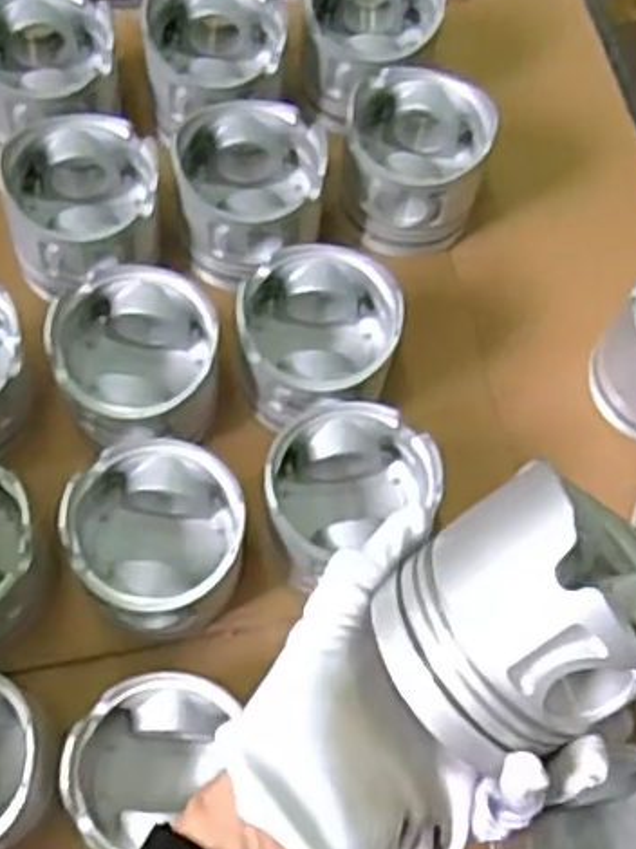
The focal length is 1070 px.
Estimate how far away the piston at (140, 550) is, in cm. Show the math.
Edge pixels: (151, 438), (151, 638)
Actual size ≈ 11.1 cm
Size in the image = 638 - 438 = 200 px
Distance = focal length × actual size / size in the image = 1070 × 11.1 / 200 = 59.4 cm
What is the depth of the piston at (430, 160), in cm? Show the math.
Edge pixels: (414, 65), (414, 253)
Actual size ≈ 12.5 cm
Size in the image = 253 - 65 = 188 px
Distance = focal length × actual size / size in the image = 1070 × 12.5 / 188 = 71.1 cm
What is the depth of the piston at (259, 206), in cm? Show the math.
Edge pixels: (232, 100), (232, 291)
Actual size ≈ 12.1 cm
Size in the image = 291 - 100 = 191 px
Distance = focal length × actual size / size in the image = 1070 × 12.1 / 191 = 67.8 cm
